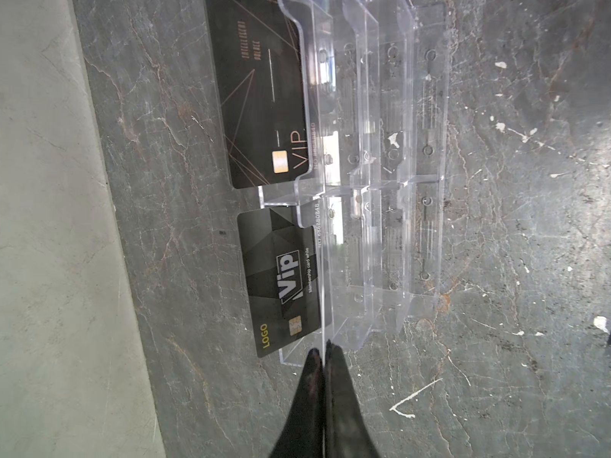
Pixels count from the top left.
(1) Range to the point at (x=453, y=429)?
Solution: Estimated at 0.248 metres.
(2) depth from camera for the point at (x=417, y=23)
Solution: Close to 0.169 metres.
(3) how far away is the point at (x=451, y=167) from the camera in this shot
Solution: 0.186 metres, roughly.
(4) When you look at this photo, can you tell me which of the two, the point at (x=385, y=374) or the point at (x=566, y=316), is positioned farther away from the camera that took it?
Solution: The point at (x=385, y=374) is deeper.
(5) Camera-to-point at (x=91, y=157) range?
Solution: I'd say 0.353 metres.
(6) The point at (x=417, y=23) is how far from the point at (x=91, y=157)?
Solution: It's about 0.404 metres.
